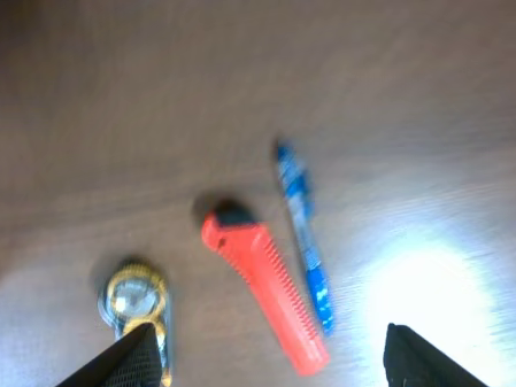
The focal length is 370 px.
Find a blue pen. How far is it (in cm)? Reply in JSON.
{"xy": [292, 168], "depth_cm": 24.5}
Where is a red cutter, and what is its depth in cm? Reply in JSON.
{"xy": [236, 235], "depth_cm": 24.3}
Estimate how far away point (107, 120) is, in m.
0.235
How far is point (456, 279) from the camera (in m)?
0.278
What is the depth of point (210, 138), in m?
0.242
